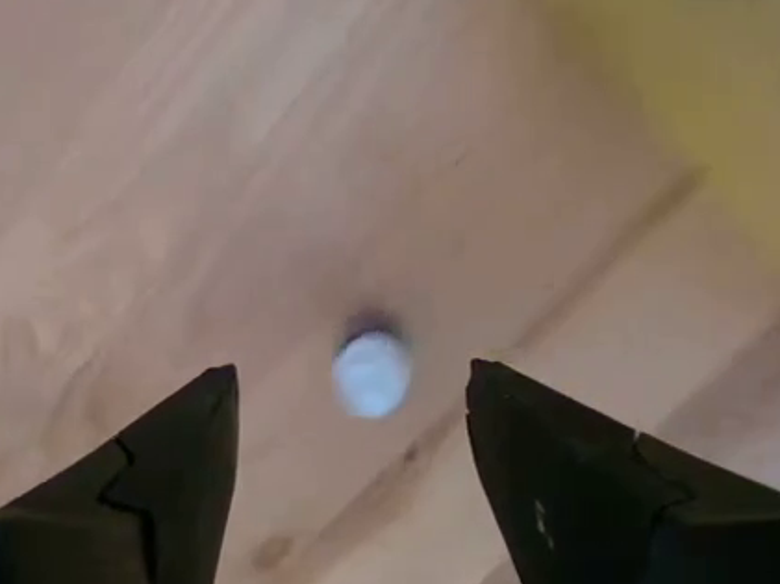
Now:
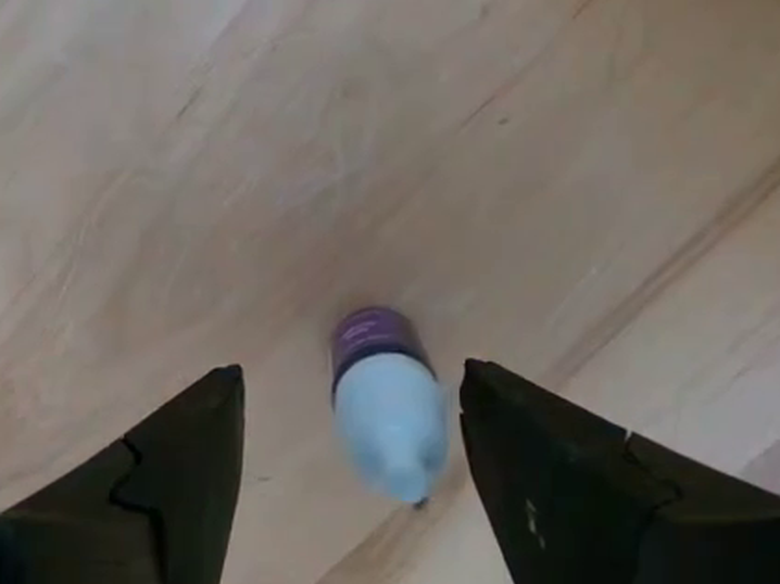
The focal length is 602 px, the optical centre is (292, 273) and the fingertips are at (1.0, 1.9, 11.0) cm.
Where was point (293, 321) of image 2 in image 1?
[318, 318]
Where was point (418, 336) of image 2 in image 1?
[407, 330]
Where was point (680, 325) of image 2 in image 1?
[599, 322]
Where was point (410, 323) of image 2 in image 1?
[400, 320]
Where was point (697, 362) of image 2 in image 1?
[614, 349]
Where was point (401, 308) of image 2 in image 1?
[394, 310]
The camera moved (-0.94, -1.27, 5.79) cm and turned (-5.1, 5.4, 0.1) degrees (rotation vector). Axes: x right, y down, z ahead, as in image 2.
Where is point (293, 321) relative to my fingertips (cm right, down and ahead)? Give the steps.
Match in image 1: (318, 318)
Lens distortion: small
Without the rotation = (318, 318) rotated by (5.1, -5.4, -0.1) degrees = (261, 264)
Shift in y = 264 - 321 = -57 px
Pixels from centre = 264 - 273 = -9 px
Depth = (focal length × move down - pixels from centre × move ahead) / shift = (602 × (-1.27) - (-9) × 5.79) / (-57) = (-764.54 - (-52.11)) / (-57) = -712.43 / (-57) = 12.5 cm
Right of the camera = (x - centre x) × depth / focal length = (293 - 292) × 12.5 / 602 = 0.0 cm
Down from the camera = (y - centre y) × depth / focal length = (321 - 273) × 12.5 / 602 = 1.0 cm
From the fingertips = (right, down, depth) - fingertips = (0.0, 1.0, 12.5) - (1.0, 1.9, 11.0) = (-1.0, -0.9, 1.5) cm
Is that point where the fingertips would close? no
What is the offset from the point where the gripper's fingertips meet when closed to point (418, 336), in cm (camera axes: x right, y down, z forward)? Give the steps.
Match in image 1: (407, 330)
Lens distortion: small
Without the rotation = (407, 330) rotated by (5.1, -5.4, -0.1) degrees = (349, 276)
Shift in x = 349 - 418 = -69 px
Pixels from centre = 349 - 292 = 57 px
Depth = (focal length × move right - pixels from centre × move ahead) / shift = (602 × (-0.94) - 57 × 5.79) / (-69) = (-565.88 - 330.03) / (-69) = -895.91 / (-69) = 13.0 cm
Right of the camera = (x - centre x) × depth / focal length = (418 - 292) × 13.0 / 602 = 2.7 cm
Down from the camera = (y - centre y) × depth / focal length = (336 - 273) × 13.0 / 602 = 1.4 cm
From the fingertips = (right, down, depth) - fingertips = (2.7, 1.4, 13.0) - (1.0, 1.9, 11.0) = (1.7, -0.5, 2.0) cm
Is that point where the fingertips would close? no
